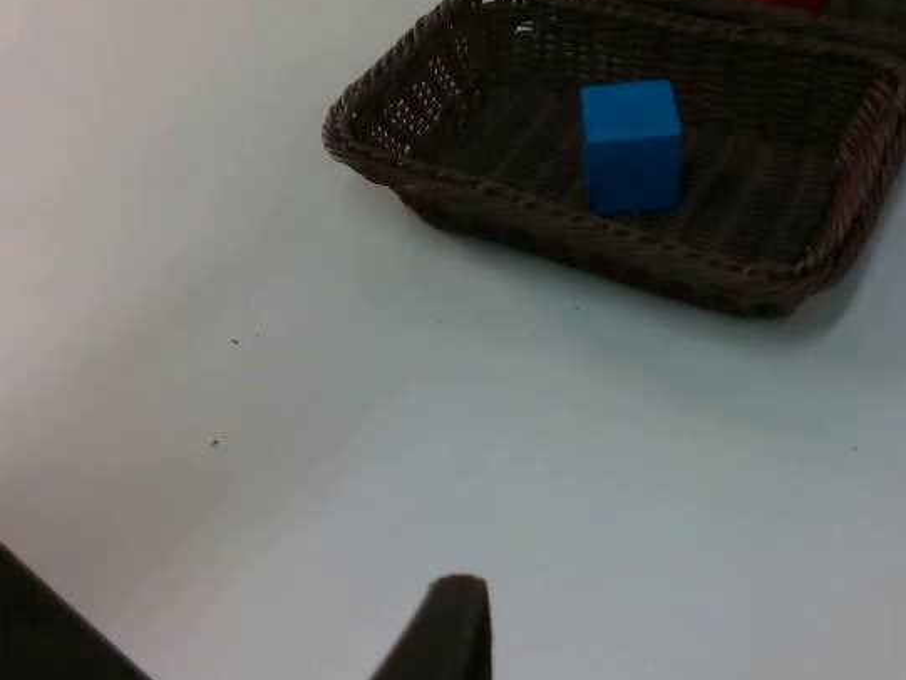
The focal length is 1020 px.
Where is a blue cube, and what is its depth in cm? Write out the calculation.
Pixel: (633, 144)
Edges: (629, 82), (636, 211)
Size in the image = sqrt((636 - 629)**2 + (211 - 82)**2) = 129 px
True size ~ 6.9 cm
Depth = focal length * true size / size in the image = 1020 * 6.9 / 129 = 54.6 cm
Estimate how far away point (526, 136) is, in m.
0.614
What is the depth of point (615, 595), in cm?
42.6
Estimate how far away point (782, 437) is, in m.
0.472
